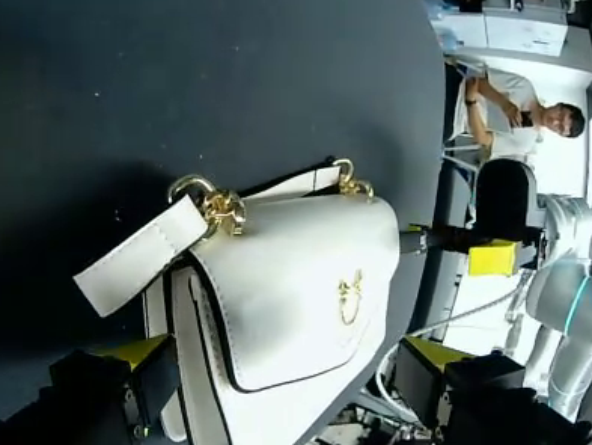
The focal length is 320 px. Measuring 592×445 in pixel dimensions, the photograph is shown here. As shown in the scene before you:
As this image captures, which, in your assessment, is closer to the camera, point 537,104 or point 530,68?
point 537,104

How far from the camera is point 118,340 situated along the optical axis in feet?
0.40

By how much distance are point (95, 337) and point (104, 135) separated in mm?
85

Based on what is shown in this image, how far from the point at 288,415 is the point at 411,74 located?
45.7 centimetres

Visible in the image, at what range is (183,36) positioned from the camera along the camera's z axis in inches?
4.85

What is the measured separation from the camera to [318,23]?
207mm

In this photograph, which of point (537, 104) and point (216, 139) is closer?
point (216, 139)

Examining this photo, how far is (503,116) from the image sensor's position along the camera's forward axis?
1.37 m

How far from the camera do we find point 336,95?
245mm

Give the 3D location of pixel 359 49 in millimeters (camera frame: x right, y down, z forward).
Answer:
(61, -164, 267)

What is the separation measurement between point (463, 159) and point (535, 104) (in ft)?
10.43

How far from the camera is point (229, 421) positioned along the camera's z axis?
105 millimetres

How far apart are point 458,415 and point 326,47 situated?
0.24 metres

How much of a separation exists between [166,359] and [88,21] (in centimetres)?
13.0

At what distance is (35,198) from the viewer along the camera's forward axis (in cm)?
8.6

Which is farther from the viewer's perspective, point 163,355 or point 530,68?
point 530,68

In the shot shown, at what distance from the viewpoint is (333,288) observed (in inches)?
6.34

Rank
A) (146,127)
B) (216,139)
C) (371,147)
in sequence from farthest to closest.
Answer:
1. (371,147)
2. (216,139)
3. (146,127)

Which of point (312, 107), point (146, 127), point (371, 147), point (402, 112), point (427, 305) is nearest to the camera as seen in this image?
point (146, 127)

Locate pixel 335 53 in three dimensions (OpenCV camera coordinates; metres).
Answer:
(0.032, -0.137, 0.232)

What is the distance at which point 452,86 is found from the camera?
1358 millimetres

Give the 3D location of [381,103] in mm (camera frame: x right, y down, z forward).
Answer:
(96, -133, 329)

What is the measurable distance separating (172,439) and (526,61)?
17.735ft
